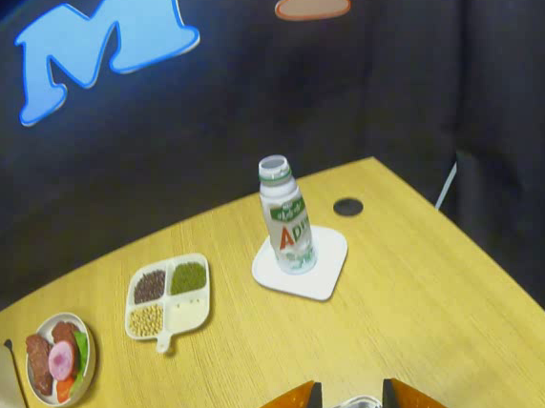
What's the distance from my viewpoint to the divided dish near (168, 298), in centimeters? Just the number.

47.5

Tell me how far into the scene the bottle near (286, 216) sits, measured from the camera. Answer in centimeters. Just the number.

40.6

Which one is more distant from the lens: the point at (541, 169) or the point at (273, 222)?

point at (541, 169)

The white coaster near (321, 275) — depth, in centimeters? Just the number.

46.2

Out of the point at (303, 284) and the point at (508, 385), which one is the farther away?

point at (303, 284)

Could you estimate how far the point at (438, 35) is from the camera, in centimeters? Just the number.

53.5

